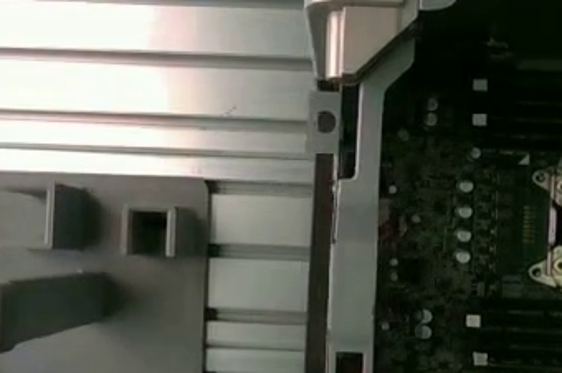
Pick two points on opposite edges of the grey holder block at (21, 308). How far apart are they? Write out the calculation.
Physical size ≈ 2.8 cm
Opposite edges: (19, 279), (24, 340)
Size in the image = sqrt((24 - 19)^2 + (340 - 279)^2) = 61 px
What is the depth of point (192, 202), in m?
0.41
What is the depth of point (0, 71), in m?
0.42
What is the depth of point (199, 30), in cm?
41.5
